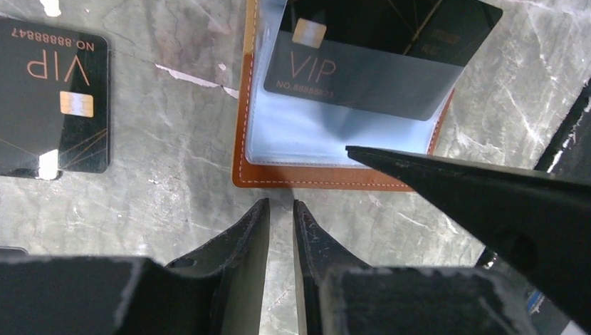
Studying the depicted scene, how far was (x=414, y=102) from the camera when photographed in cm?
14.0

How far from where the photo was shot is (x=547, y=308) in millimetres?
240

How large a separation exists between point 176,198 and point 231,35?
7.6 centimetres

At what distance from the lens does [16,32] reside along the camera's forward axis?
104 mm

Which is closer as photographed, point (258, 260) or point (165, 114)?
point (258, 260)

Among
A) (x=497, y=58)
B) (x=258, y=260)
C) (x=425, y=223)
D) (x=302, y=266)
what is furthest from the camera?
(x=425, y=223)

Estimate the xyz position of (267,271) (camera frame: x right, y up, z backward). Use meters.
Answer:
(-0.016, -0.057, -0.169)

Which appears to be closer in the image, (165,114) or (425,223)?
(165,114)

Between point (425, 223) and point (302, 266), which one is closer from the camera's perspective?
point (302, 266)

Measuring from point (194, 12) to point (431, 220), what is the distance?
0.545 feet

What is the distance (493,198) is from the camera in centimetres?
6.6

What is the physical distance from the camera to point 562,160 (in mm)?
192

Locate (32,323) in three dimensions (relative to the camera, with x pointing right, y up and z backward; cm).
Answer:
(-2.5, -1.5, -2.9)

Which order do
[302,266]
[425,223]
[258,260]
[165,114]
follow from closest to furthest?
[302,266], [258,260], [165,114], [425,223]

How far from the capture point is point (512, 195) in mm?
62

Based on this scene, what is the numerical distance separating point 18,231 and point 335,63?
15.1 centimetres

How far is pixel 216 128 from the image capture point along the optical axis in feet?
0.442

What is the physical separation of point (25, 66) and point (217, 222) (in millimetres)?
96

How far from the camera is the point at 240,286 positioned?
0.221ft

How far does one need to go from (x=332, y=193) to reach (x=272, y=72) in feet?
0.234

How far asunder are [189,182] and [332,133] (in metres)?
0.069

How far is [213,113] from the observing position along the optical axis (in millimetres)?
132

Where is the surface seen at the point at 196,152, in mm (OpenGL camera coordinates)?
(-44, 6, -137)
